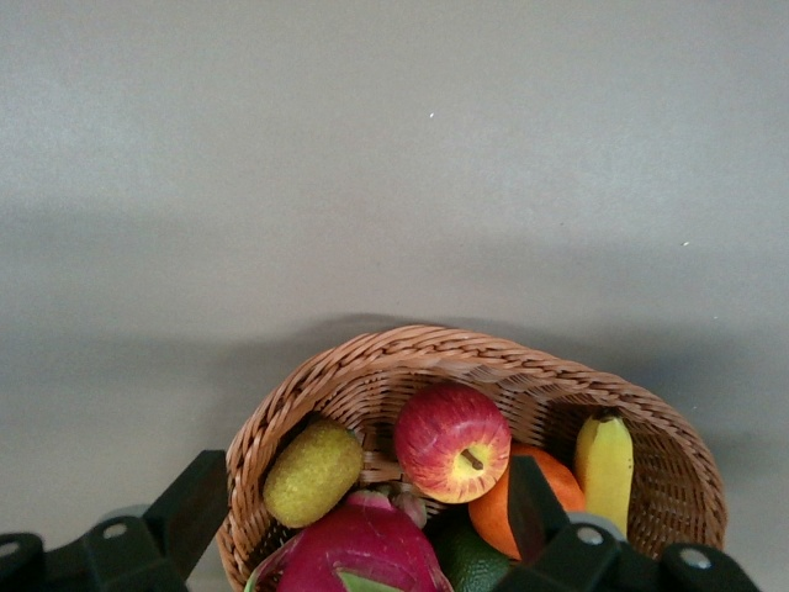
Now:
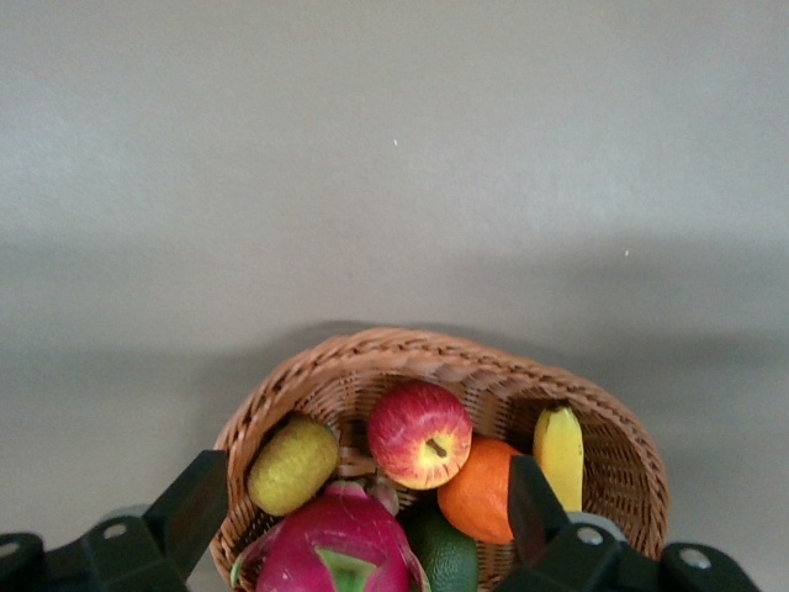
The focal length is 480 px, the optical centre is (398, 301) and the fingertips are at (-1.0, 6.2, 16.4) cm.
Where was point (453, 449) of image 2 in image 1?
[490, 461]
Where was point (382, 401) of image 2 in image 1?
[412, 405]
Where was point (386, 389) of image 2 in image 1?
[415, 390]
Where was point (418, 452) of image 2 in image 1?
[451, 464]
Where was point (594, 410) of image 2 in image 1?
[648, 420]
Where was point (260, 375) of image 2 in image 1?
[278, 374]
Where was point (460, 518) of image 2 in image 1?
[495, 535]
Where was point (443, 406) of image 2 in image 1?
[480, 414]
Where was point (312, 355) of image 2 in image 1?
[336, 356]
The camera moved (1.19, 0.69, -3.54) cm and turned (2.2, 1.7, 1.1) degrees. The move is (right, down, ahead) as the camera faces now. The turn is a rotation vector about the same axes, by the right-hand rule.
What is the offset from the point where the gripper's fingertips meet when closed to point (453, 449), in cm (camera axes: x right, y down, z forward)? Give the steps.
Same point in image 1: (490, 461)
Lens distortion: small
With the camera's turn undone = (490, 461) rotated by (-2.2, -1.7, -1.1) degrees = (480, 479)
Disparity in y = 479 - 449 = 30 px
Pixels from centre = 479 - 301 = 178 px
Depth = (focal length × move down - pixels from centre × move ahead) / disparity = (480 × 0.69 - 178 × (-3.54)) / 30 = (331.2 - (-630.12)) / 30 = 961.32 / 30 = 32.0 cm
Right of the camera = (x - centre x) × depth / focal length = (453 - 398) × 32.0 / 480 = 3.7 cm
Down from the camera = (y - centre y) × depth / focal length = (449 - 301) × 32.0 / 480 = 9.9 cm
Offset = (right, down, depth) - fingertips = (3.7, 9.9, 32.0) - (-1.0, 6.2, 16.4) = (4.7, 3.7, 15.6) cm
Between the fingers? no
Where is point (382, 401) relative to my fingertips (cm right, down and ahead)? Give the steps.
Same point in image 1: (412, 405)
Lens distortion: small
With the camera's turn undone = (412, 405) rotated by (-2.2, -1.7, -1.1) degrees = (400, 424)
Disparity in y = 424 - 401 = 23 px
Pixels from centre = 424 - 301 = 123 px
Depth = (focal length × move down - pixels from centre × move ahead) / disparity = (480 × 0.69 - 123 × (-3.54)) / 23 = (331.2 - (-435.42)) / 23 = 766.62 / 23 = 33.3 cm
Right of the camera = (x - centre x) × depth / focal length = (382 - 398) × 33.3 / 480 = -1.1 cm
Down from the camera = (y - centre y) × depth / focal length = (401 - 301) × 33.3 / 480 = 6.9 cm
Offset = (right, down, depth) - fingertips = (-1.1, 6.9, 33.3) - (-1.0, 6.2, 16.4) = (-0.1, 0.7, 16.9) cm
Between the fingers? no
